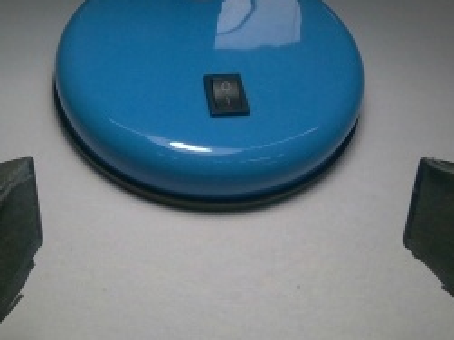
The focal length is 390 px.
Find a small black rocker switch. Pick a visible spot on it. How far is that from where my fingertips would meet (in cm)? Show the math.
Where the fingertips would meet: pixel (216, 189), depth ≈ 11.2 cm
Small black rocker switch: pixel (225, 94), depth ≈ 15.1 cm
Forward = object depth − fingertip depth = 15.1 − 11.2 = 3.9 cm
Right of the fingertips ≈ 0.7 cm
Down from the fingertips ≈ -3.4 cm
Straight-line distance = √(forward² + right² + down²) = √(3.9² + 0.7² + (-3.4)²) = 5.2 cm
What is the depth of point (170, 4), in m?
0.181
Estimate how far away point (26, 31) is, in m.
0.207
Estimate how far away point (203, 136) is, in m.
0.143
